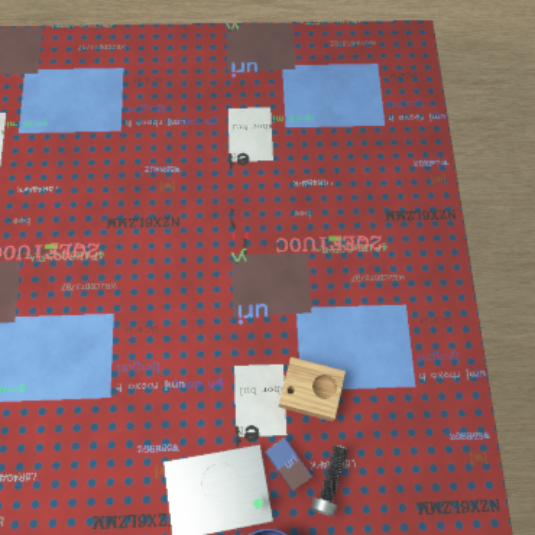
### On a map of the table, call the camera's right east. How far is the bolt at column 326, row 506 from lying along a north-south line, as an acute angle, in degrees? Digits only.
15

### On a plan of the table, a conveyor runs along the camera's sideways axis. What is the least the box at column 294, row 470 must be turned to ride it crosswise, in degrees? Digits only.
39

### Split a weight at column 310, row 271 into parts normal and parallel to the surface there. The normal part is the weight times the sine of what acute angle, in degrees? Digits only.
90

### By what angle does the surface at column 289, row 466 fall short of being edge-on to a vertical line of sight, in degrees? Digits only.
89

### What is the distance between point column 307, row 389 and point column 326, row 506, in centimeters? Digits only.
14.1

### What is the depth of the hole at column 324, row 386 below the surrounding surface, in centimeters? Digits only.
2.1

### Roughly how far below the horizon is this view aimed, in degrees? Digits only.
69

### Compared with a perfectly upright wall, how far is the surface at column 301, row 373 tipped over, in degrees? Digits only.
90

